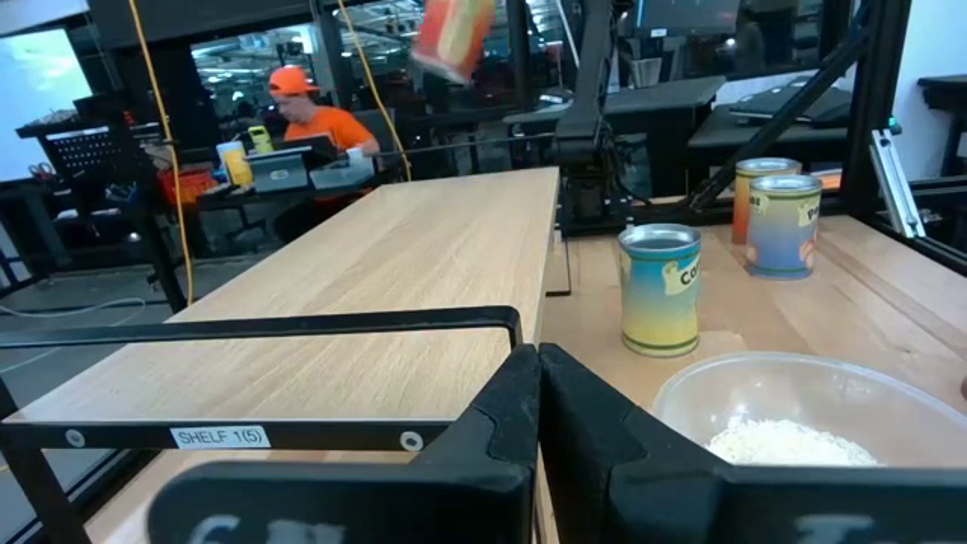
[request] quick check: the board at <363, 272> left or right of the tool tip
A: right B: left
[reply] B
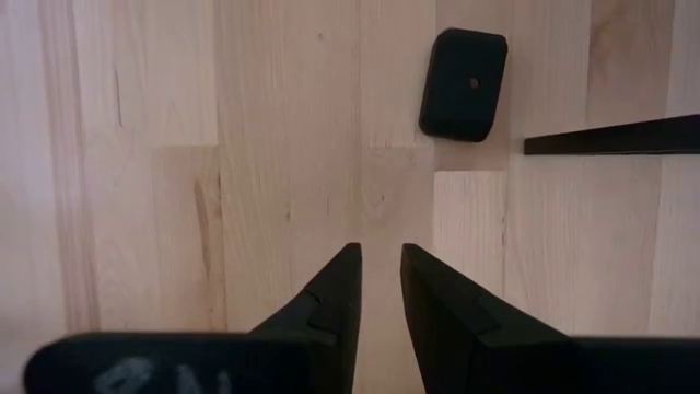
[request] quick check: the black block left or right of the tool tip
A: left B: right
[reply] B
